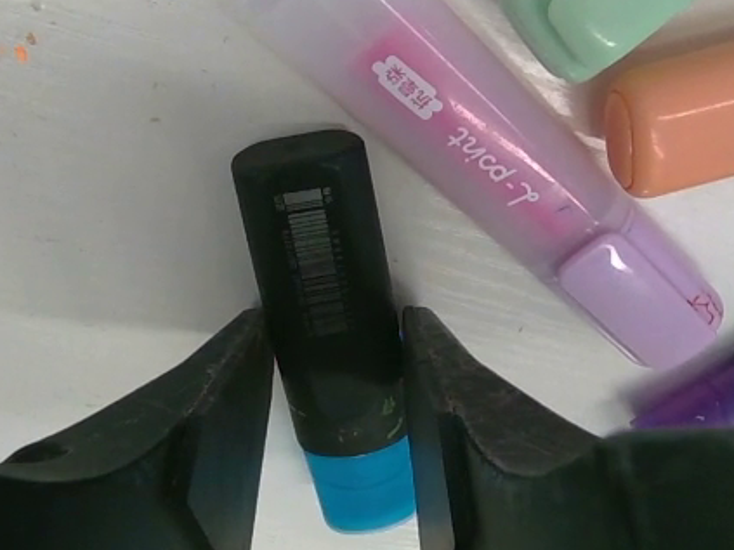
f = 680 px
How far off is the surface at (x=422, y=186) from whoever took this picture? 5.1 inches
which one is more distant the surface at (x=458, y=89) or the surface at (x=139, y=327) the surface at (x=139, y=327)
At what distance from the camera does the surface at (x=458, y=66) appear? 4.1 inches
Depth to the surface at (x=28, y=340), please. 5.8 inches
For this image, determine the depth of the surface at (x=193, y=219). 5.2 inches
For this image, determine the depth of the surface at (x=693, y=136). 4.3 inches
